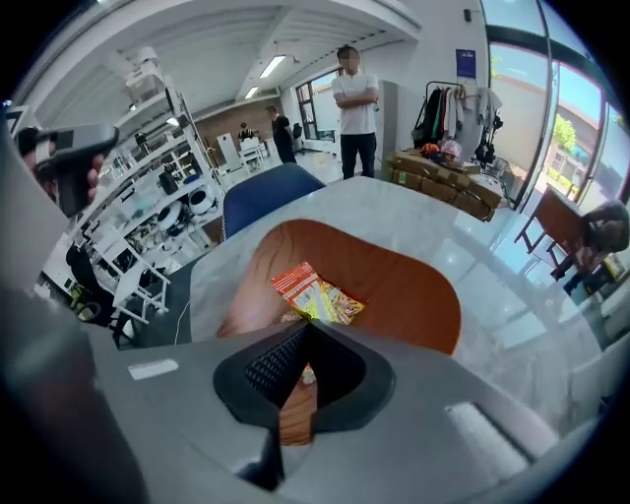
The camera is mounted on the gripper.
1. Camera-to-point (203, 253) range? A rough figure will do. Spell it out.
five feet
2. How far away from the viewer does point (243, 175) sit? A rough figure will do. Spell it out.
thirteen feet
3. How far into the scene is point (176, 271), counting from the camera? A rough figure will do. Spell it out.
five feet
4. how far point (257, 192) from point (263, 140)
A rough figure will do. Spell it out.
twenty feet
5. Which of the two, point (328, 203) or point (263, 140), is further from the camera?
point (263, 140)
